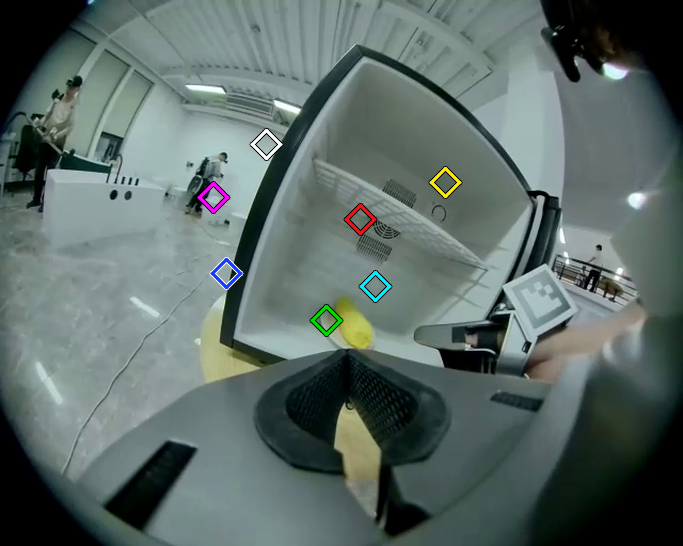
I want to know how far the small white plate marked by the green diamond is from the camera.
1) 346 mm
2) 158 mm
1
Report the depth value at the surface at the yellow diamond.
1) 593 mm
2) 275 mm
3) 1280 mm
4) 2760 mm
2
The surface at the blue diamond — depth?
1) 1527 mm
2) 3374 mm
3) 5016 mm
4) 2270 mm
1
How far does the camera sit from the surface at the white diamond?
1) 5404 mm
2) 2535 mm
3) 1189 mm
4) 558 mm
2
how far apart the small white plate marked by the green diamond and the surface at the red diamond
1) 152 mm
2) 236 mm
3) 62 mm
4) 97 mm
2
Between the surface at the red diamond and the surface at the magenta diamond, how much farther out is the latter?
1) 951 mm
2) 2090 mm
2
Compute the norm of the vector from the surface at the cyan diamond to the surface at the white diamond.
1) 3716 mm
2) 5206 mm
1
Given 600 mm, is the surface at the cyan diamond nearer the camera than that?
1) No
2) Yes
2
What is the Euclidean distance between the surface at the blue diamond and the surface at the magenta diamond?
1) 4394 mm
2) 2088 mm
2
